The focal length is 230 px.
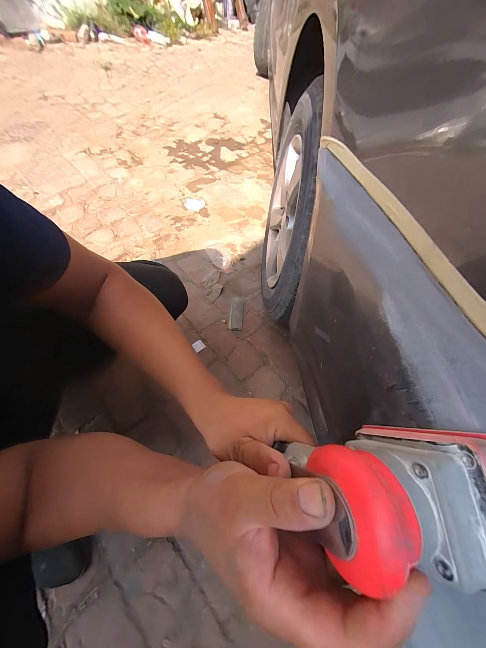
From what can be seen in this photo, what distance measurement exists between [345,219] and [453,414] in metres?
0.213

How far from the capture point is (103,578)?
518 mm

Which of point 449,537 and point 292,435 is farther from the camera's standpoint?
point 292,435

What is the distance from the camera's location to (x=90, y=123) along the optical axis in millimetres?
1483

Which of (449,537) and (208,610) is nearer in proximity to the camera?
(449,537)

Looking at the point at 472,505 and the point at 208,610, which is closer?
the point at 472,505

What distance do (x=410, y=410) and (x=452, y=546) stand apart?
0.083 meters

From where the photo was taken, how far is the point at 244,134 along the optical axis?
170.4cm

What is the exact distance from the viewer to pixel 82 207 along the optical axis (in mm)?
1118

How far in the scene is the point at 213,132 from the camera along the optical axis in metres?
1.668

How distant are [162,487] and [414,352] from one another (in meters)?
0.244

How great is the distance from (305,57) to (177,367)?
31.42 inches

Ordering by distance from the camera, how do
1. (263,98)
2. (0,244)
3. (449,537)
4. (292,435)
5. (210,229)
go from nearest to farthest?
(449,537), (292,435), (0,244), (210,229), (263,98)

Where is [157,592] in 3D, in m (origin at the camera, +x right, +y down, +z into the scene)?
(-0.189, 0.594, 0.511)

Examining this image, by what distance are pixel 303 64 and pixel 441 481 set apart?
892 mm

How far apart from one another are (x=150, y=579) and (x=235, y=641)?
0.712 feet

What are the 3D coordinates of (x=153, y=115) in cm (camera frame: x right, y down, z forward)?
(-63.3, -147.8, 164.2)

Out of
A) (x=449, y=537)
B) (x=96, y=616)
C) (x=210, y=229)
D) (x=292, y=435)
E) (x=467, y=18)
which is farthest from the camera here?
(x=210, y=229)

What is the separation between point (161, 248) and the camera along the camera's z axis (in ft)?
3.456

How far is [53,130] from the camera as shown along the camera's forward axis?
1.380m

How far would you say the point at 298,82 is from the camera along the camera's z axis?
0.666 metres

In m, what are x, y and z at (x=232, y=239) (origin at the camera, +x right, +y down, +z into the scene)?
(-0.053, -0.412, 1.123)

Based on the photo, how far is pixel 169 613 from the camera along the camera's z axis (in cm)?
49.6
